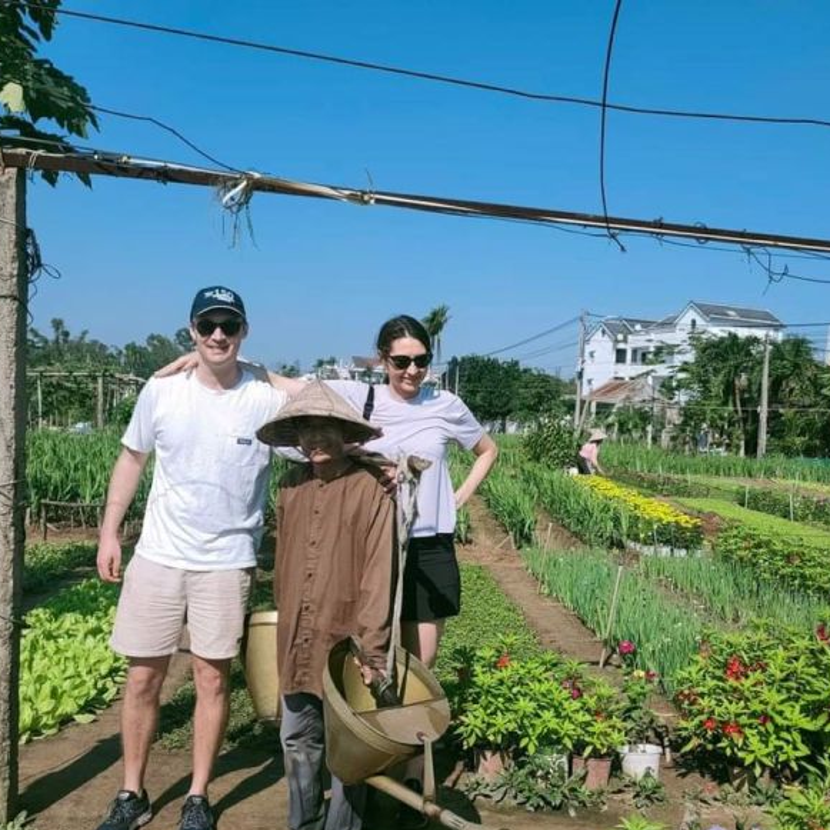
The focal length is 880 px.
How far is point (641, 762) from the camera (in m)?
3.619
